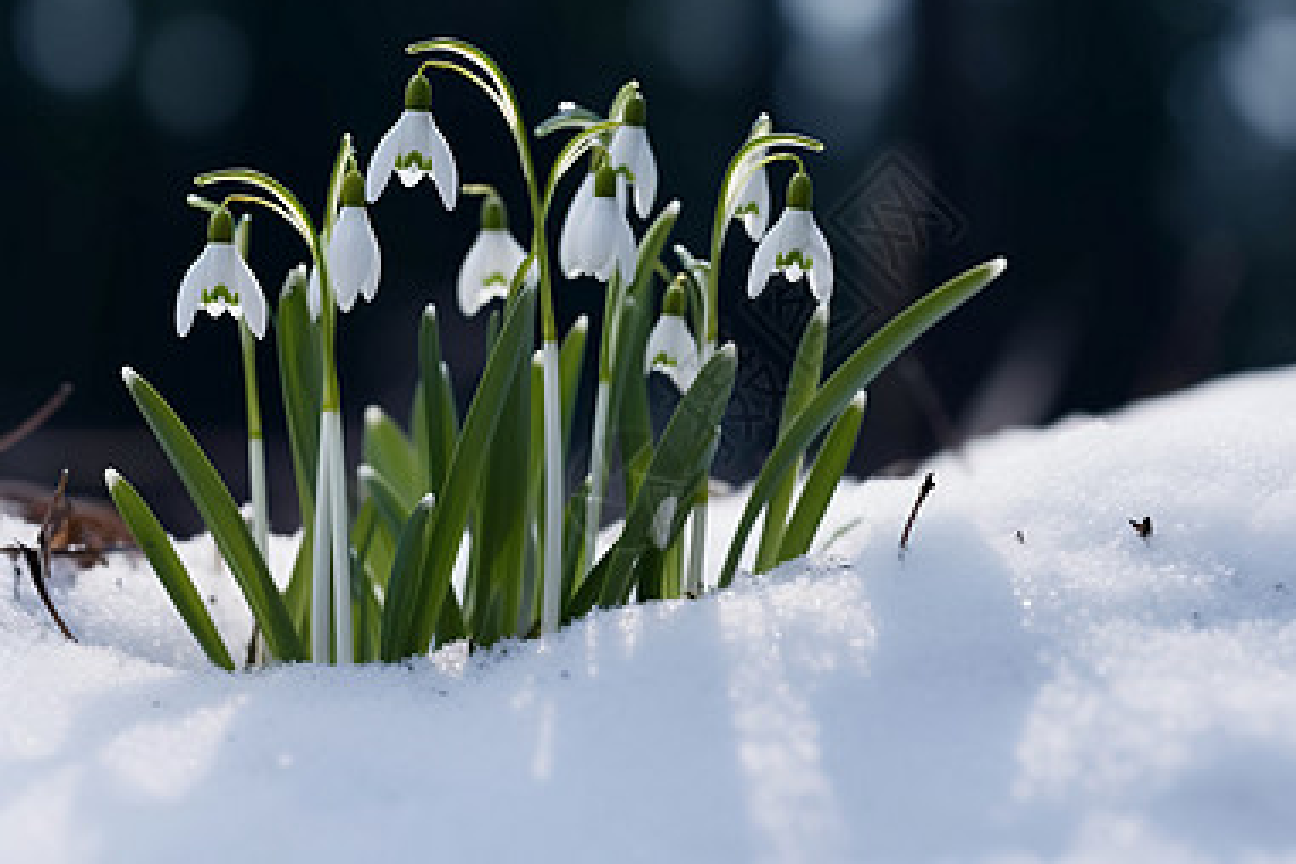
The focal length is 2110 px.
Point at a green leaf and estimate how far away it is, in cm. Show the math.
Location: (467, 471)
Edges: (409, 651), (525, 290)
Size in the image = √((525 − 409)² + (651 − 290)²) = 379 px
Real size ≈ 7.5 cm
Distance from the camera = focal length × real size / size in the image = 2110 × 7.5 / 379 = 41.8 cm
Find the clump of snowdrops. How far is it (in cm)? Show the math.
Location: (515, 392)
Edges: (127, 522), (998, 263)
Size in the image = √((998 − 127)² + (522 − 263)²) = 909 px
Real size ≈ 18.9 cm
Distance from the camera = focal length × real size / size in the image = 2110 × 18.9 / 909 = 43.9 cm
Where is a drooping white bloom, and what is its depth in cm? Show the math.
Location: (348, 253)
Edges: (341, 307), (358, 175)
Size in the image = √((358 − 341)² + (307 − 175)²) = 133 px
Real size ≈ 2.5 cm
Distance from the camera = focal length × real size / size in the image = 2110 × 2.5 / 133 = 39.7 cm
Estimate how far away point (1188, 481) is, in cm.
43.2
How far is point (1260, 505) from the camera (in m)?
0.42
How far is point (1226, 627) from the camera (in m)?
0.38
